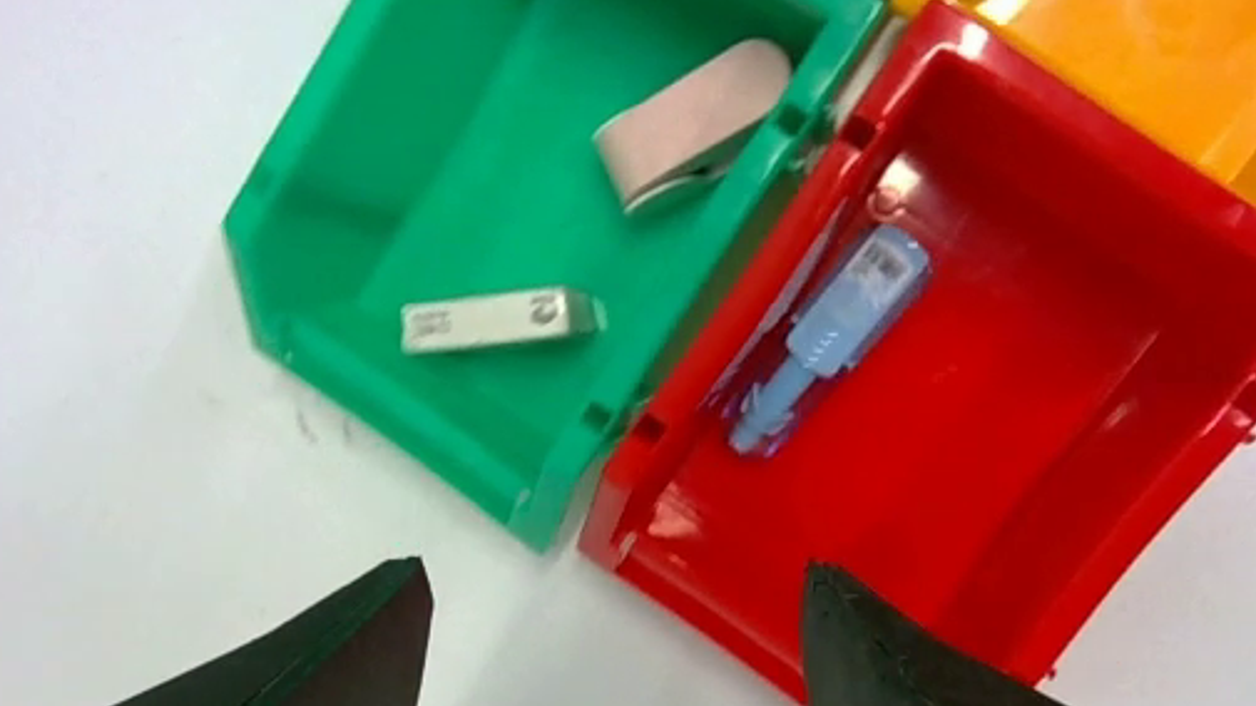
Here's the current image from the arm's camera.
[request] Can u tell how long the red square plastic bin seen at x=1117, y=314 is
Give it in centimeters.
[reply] 17.7 cm
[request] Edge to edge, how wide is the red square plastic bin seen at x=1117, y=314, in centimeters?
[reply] 11.7 cm
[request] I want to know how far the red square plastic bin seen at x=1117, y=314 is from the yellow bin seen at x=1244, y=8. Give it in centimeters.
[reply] 9.5 cm
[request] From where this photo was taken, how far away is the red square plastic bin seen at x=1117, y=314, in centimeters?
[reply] 29.5 cm
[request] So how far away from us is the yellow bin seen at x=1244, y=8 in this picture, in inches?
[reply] 11.2 in
